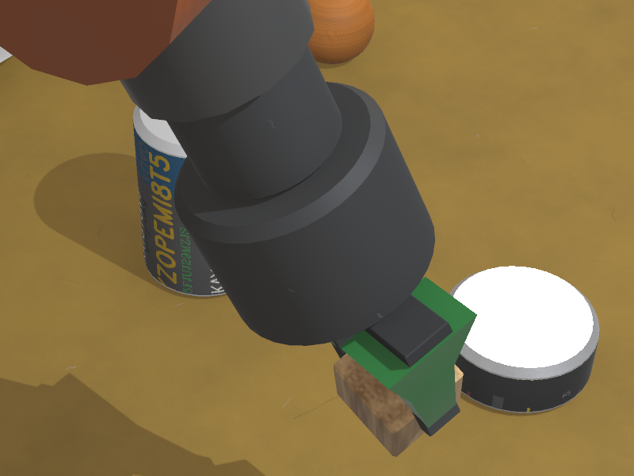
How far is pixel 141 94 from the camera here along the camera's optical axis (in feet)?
1.54

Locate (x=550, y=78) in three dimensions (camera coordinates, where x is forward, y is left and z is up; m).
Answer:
(1.002, -0.162, 0.110)

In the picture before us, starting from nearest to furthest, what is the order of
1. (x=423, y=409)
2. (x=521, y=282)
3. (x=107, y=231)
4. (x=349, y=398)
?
1. (x=423, y=409)
2. (x=349, y=398)
3. (x=521, y=282)
4. (x=107, y=231)

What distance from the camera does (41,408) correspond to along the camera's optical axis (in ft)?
2.53

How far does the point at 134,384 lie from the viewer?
0.79 m

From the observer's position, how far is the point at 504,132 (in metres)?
0.96

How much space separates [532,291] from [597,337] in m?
0.04

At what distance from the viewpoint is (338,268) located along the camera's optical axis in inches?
19.84

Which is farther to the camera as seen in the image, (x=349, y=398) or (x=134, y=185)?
(x=134, y=185)

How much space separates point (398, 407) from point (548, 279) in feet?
0.80

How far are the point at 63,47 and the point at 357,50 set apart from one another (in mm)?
571

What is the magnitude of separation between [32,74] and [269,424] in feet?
1.16

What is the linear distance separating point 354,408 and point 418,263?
0.350 ft

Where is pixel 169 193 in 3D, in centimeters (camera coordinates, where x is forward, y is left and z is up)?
(78.4, 8.0, 2.4)

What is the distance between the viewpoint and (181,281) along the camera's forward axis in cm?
82.5

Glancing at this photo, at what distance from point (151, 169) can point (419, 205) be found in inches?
11.03

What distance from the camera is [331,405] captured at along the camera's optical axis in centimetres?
77.7

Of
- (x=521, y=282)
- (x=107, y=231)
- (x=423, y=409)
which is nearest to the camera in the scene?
(x=423, y=409)

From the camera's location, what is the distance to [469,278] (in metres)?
0.80

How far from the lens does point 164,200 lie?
789 mm

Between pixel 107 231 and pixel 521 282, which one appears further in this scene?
pixel 107 231

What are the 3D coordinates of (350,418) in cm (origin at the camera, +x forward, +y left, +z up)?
(77.1, -1.8, -9.6)
